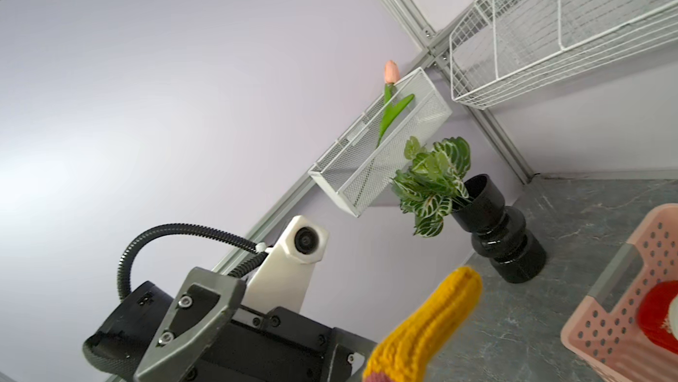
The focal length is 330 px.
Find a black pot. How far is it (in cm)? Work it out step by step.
Position in the image: (506, 242)
Edge pixels: (475, 251), (519, 211)
Size in pixels = √((519 - 475)² + (251 - 211)²) = 59 px
True size ≈ 9.9 cm
Distance = focal length × true size / size in pixels = 330 × 9.9 / 59 = 55.4 cm
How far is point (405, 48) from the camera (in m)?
0.726
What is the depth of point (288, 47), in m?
0.656
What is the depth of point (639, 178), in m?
0.562
